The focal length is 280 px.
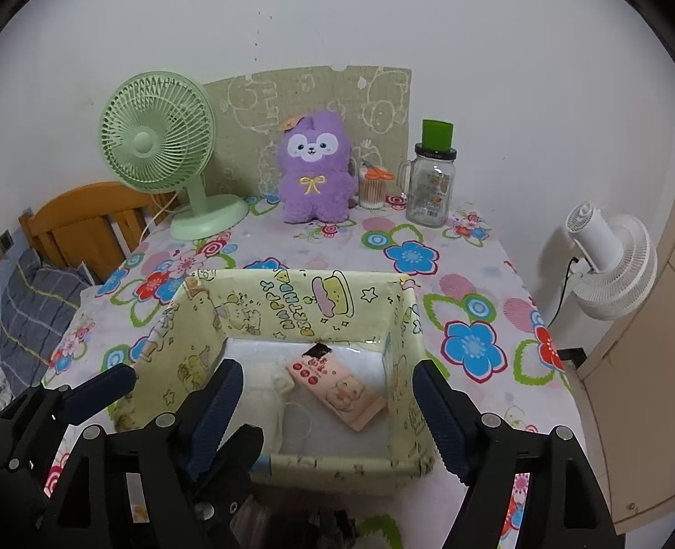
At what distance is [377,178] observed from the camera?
0.450m

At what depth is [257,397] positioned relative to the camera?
198 mm

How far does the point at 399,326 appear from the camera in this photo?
207mm

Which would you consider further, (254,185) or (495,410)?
(254,185)

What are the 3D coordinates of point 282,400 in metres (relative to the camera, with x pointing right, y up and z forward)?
(-0.044, -0.102, 0.206)

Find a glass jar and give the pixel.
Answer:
(433, 190)

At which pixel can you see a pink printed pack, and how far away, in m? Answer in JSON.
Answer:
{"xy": [336, 390], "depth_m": 0.222}

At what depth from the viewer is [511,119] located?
1.456 feet

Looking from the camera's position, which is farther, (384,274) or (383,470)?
(384,274)

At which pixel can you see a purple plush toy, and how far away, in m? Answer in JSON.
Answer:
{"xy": [315, 172], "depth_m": 0.450}

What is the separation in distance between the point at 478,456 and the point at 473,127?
0.603 meters

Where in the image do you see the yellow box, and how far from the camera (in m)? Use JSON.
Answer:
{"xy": [193, 343], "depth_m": 0.217}

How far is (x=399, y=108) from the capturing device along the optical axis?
0.473m

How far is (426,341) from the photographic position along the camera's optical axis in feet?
0.930

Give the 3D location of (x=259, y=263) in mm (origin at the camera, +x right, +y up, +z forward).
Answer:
(-115, 17, 401)

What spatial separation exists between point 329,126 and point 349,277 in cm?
37.2

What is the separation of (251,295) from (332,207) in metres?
0.278

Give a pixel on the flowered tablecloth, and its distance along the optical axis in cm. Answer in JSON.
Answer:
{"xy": [464, 271], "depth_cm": 37.6}

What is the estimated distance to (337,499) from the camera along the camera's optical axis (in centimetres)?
16.2

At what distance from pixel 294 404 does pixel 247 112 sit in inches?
21.50

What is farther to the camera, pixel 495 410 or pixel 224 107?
pixel 224 107

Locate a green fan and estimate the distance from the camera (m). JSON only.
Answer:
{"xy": [158, 135], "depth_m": 0.305}

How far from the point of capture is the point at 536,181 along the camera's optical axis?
52.0cm
